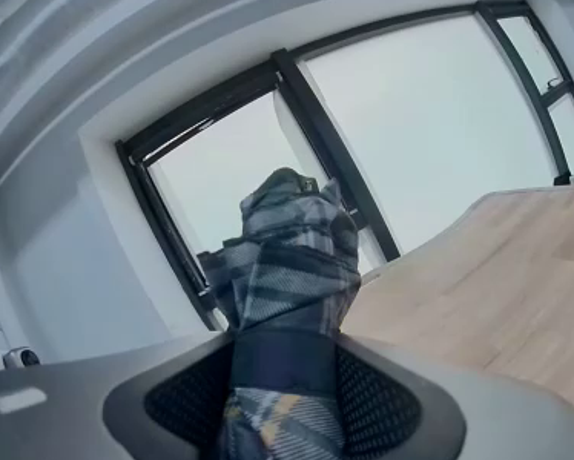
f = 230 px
I'm checking: the umbrella @ 284,261 further than 6.9 cm from the camera? True or false?
true

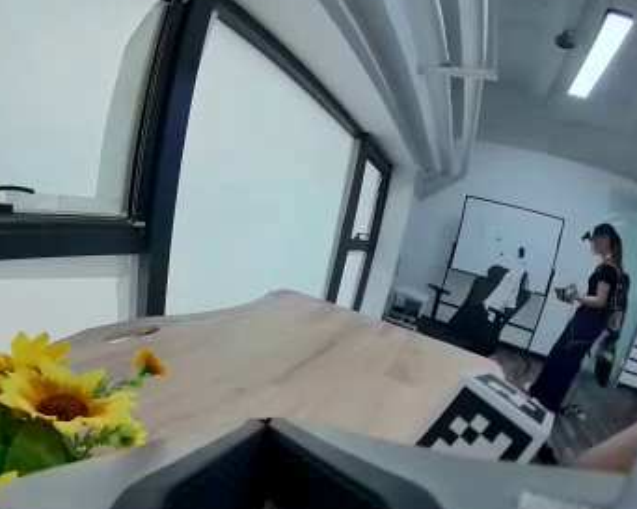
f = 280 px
I'm checking: the point at 382,194 further than 100 cm from the camera? True or false?
true

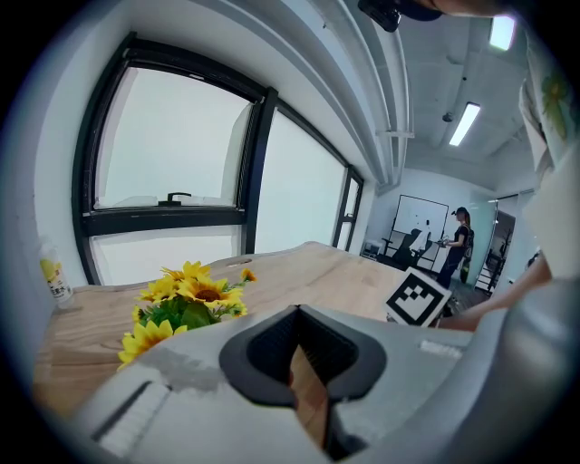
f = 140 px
I'm checking: the point at 337,135 further than 90 cm from the camera? True or false?
true

